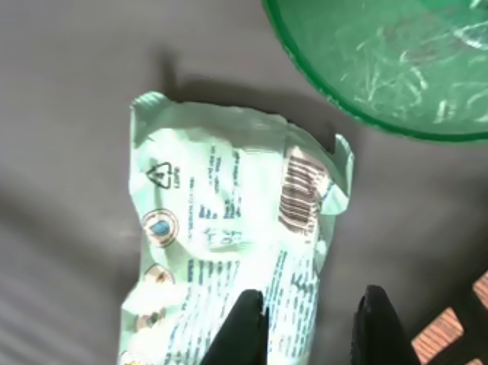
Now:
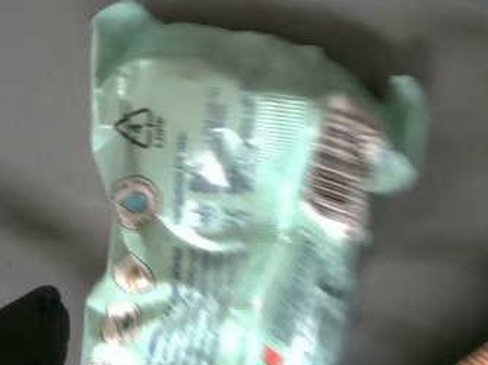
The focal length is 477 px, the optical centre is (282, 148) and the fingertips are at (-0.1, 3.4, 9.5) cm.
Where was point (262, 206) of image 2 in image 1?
[249, 227]
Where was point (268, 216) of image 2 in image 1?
[253, 234]
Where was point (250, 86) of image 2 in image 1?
[238, 144]
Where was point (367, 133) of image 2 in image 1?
[315, 173]
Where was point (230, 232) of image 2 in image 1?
[227, 247]
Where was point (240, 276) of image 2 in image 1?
[235, 279]
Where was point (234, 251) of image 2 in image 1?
[230, 260]
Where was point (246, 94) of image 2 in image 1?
[235, 149]
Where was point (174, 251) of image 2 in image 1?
[188, 262]
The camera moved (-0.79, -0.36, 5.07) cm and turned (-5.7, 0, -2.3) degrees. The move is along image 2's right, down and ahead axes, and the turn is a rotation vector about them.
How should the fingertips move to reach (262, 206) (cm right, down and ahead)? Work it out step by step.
Match in image 1: (249, 227)
Lens distortion: small
With the camera's turn undone = (249, 227) rotated by (5.7, 0, 2.3) degrees = (247, 178)
Disparity in y = 178 - 206 = -28 px
Pixels from centre = 178 - 148 = 30 px
Depth = (focal length × move down - pixels from centre × move ahead) / disparity = (477 × (-0.36) - 30 × 5.07) / (-28) = (-171.72 - 152.1) / (-28) = -323.82 / (-28) = 11.6 cm
Right of the camera = (x - centre x) × depth / focal length = (262 - 282) × 11.6 / 477 = -0.5 cm
Down from the camera = (y - centre y) × depth / focal length = (206 - 148) × 11.6 / 477 = 1.4 cm
Offset = (right, down, depth) - fingertips = (-0.5, 1.4, 11.6) - (-0.1, 3.4, 9.5) = (-0.4, -2.0, 2.1) cm
Would the fingertips close on that exact spot? no
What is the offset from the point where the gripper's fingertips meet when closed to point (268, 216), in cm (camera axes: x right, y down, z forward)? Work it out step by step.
Match in image 1: (253, 234)
Lens distortion: small
With the camera's turn undone = (253, 234) rotated by (5.7, 0, 2.3) degrees = (251, 185)
Disparity in y = 185 - 216 = -31 px
Pixels from centre = 185 - 148 = 37 px
Depth = (focal length × move down - pixels from centre × move ahead) / disparity = (477 × (-0.36) - 37 × 5.07) / (-31) = (-171.72 - 187.59) / (-31) = -359.31 / (-31) = 11.6 cm
Right of the camera = (x - centre x) × depth / focal length = (268 - 282) × 11.6 / 477 = -0.3 cm
Down from the camera = (y - centre y) × depth / focal length = (216 - 148) × 11.6 / 477 = 1.7 cm
Offset = (right, down, depth) - fingertips = (-0.3, 1.7, 11.6) - (-0.1, 3.4, 9.5) = (-0.2, -1.7, 2.1) cm
Would the fingertips close on that exact spot? no
